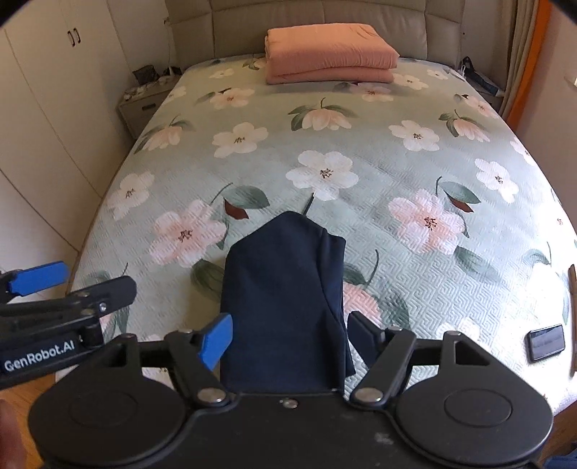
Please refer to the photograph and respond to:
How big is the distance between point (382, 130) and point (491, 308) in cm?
67.4

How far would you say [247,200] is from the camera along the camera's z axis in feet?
2.23

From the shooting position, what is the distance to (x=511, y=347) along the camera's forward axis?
0.43 m

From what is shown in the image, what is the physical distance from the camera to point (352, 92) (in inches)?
38.78

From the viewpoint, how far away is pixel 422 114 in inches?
35.48

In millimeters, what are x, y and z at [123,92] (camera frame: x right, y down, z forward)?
(-1244, -1158, 1419)

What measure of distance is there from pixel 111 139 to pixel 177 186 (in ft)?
4.23

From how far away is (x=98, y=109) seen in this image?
1.21 metres

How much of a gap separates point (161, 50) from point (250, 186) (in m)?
1.60

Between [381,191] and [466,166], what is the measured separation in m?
0.37

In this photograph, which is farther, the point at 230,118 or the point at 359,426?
the point at 230,118

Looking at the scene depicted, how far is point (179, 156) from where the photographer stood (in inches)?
31.93

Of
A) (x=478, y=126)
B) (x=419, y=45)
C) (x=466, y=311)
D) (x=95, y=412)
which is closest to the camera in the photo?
(x=95, y=412)

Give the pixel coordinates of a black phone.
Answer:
[546,342]

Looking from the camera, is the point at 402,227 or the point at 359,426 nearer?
the point at 359,426

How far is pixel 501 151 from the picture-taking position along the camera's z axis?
786 mm

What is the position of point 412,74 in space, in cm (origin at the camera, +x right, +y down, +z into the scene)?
(65.0, -95.7, 112.1)

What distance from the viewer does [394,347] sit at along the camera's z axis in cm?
7.8
